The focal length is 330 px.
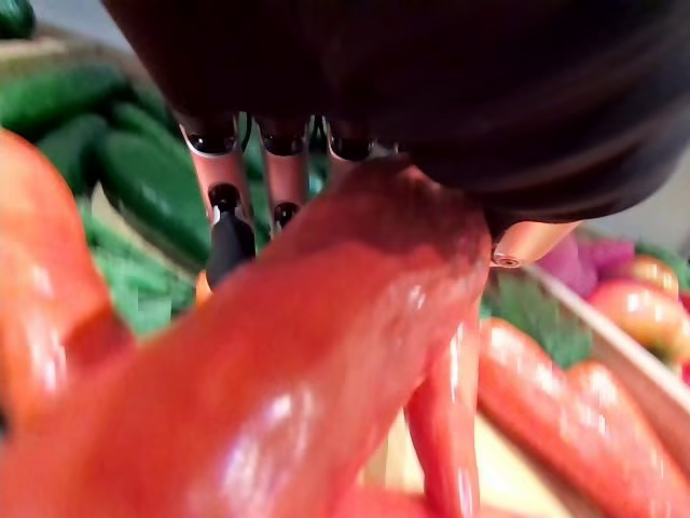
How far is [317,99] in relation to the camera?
0.224ft

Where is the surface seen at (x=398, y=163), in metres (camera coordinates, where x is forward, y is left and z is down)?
(0.091, -0.013, -0.030)

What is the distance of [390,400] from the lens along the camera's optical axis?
0.072 meters

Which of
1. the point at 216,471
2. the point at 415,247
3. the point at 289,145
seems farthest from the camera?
the point at 289,145

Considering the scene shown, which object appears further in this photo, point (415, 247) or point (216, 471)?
point (415, 247)

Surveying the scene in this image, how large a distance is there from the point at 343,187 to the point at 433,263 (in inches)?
1.27

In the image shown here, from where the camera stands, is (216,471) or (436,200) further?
(436,200)

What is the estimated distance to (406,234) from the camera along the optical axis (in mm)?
81

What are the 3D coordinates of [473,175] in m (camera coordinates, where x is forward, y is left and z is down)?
(0.072, -0.027, -0.021)

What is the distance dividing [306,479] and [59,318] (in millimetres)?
86

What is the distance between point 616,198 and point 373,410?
7.6 centimetres

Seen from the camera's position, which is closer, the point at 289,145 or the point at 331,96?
the point at 331,96

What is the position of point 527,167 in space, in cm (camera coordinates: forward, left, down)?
(6.6, -3.6, -2.1)

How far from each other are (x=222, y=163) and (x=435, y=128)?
78 millimetres

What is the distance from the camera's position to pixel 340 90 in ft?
0.204

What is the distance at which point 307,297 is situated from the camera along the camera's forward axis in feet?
0.233

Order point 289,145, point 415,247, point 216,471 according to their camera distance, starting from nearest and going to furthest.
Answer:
point 216,471, point 415,247, point 289,145

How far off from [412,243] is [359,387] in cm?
3.6

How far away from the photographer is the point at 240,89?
0.235 feet

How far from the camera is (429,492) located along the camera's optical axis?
78mm

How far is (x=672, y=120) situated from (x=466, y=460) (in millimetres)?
80

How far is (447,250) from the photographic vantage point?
0.082m

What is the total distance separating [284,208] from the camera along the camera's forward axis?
137 millimetres
